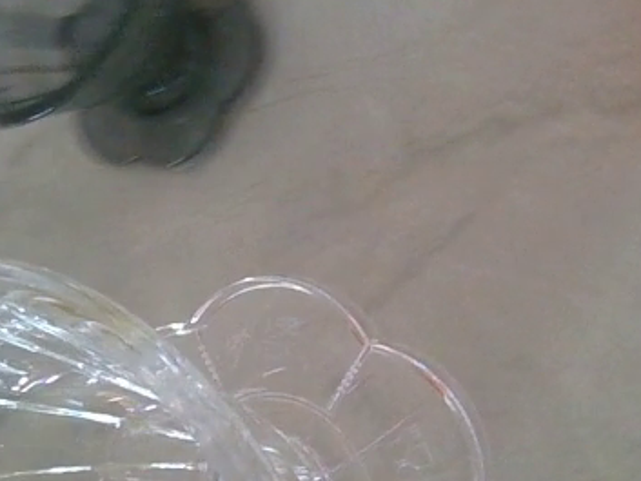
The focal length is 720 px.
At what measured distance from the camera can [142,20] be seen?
0.23 m

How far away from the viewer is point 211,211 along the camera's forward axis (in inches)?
11.45

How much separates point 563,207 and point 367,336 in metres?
0.08

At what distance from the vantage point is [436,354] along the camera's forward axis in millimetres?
242

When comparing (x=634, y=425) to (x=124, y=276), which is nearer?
(x=634, y=425)

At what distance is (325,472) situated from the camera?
24.7cm

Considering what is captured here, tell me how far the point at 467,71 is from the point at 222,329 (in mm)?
131

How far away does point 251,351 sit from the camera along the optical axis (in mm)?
270

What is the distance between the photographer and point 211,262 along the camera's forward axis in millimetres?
287

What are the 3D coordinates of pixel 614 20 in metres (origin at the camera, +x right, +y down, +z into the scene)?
(0.095, -0.070, 0.238)

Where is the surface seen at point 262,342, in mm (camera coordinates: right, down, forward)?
(-22, 39, 269)

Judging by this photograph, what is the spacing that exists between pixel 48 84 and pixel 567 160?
0.19m

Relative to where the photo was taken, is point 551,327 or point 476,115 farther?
point 476,115

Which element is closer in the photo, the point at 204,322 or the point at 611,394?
the point at 611,394

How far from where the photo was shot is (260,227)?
0.919ft

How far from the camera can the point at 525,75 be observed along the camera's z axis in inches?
9.71

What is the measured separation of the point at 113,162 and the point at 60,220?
3.8 cm

